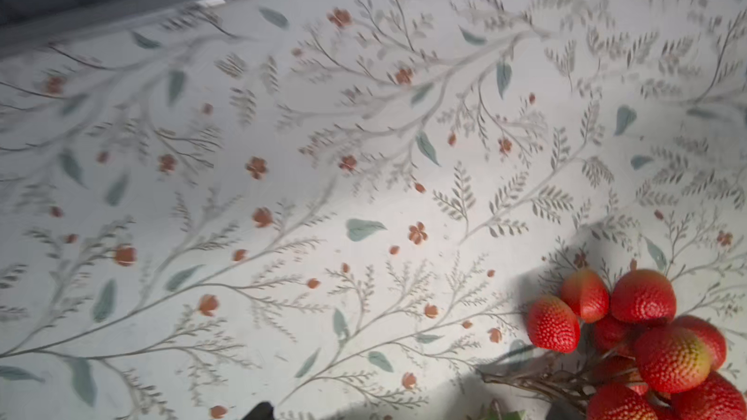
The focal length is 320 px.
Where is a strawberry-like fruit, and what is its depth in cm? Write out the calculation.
Location: (554, 327)
Opposite edges: (548, 348), (560, 299)
Size in pixels = sqrt((560 - 548)^2 + (348 - 299)^2) = 50 px
Real size ≈ 3.5 cm
Distance = focal length * real size / size in pixels = 320 * 3.5 / 50 = 22.4 cm
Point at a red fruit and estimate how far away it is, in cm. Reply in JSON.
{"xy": [710, 407], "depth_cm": 19.3}
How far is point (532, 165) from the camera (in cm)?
28.1
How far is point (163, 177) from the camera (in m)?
0.255
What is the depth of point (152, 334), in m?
0.240
